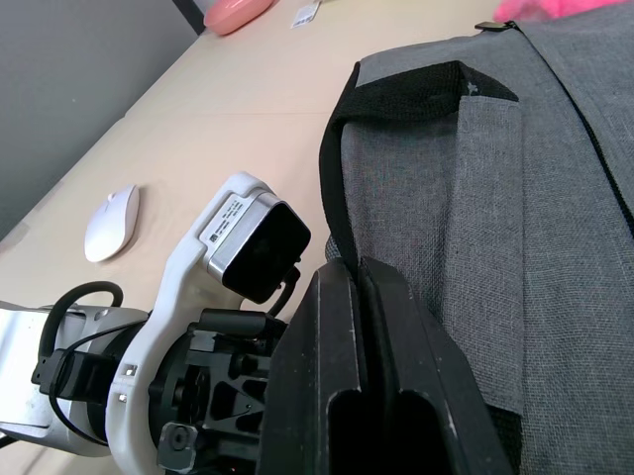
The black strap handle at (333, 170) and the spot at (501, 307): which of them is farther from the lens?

The black strap handle at (333, 170)

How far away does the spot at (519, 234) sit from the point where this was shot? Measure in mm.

99 mm

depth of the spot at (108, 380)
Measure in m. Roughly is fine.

0.14 m

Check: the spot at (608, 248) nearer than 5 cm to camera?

No

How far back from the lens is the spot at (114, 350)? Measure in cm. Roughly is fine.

15 cm

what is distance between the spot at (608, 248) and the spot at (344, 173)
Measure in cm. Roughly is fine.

8 cm

